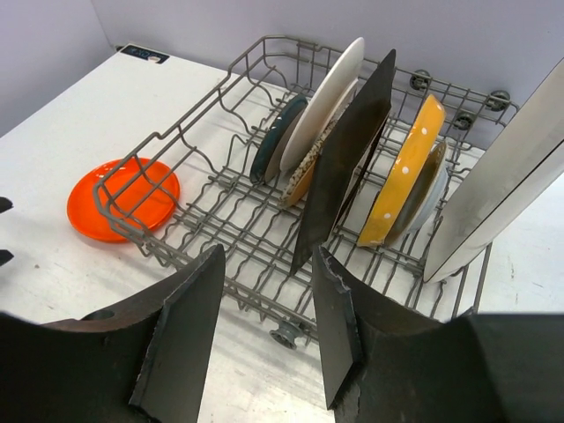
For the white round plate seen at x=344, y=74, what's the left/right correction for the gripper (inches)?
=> 3.0 inches to the right.
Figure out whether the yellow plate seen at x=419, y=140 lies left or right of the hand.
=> Right.
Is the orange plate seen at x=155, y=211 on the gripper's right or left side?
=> Left.
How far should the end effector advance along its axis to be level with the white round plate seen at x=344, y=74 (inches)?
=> 11.6 inches.
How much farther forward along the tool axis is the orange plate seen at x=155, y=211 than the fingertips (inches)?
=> 9.1 inches.
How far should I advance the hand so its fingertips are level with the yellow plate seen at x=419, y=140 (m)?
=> 0.181 metres.
